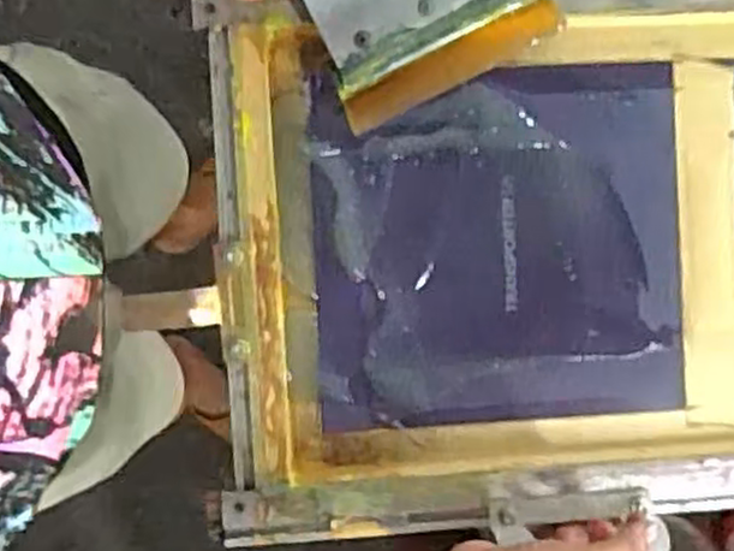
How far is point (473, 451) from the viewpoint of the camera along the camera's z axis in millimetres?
653

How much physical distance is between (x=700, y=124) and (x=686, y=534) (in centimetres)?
54.4

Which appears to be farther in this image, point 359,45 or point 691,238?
point 691,238

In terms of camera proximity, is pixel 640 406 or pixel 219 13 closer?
pixel 219 13

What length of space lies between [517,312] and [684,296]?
12.7 centimetres

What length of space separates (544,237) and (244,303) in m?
0.23

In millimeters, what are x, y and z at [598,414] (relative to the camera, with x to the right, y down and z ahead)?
(176, 105, 659)

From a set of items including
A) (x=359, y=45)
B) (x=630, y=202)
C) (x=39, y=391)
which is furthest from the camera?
(x=630, y=202)

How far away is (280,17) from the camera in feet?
2.00

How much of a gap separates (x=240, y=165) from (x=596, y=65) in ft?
0.90

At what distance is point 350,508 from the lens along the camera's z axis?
62.2cm

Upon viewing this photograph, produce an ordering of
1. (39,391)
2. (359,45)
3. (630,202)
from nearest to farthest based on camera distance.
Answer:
(39,391), (359,45), (630,202)

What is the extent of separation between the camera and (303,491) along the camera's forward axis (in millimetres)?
620

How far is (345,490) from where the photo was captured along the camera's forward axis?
622 mm

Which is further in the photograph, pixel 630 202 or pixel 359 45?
pixel 630 202

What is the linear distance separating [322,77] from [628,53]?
22.7 centimetres

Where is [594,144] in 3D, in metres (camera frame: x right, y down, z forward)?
(0.169, -0.097, 0.642)

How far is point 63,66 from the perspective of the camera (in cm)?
69.8

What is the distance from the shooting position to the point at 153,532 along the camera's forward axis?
1.56 meters

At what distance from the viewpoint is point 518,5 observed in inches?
22.69

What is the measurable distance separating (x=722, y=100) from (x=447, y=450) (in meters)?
0.33

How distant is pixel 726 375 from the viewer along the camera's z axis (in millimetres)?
655

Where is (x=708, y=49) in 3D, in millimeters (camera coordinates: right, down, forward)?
(255, -168, 645)
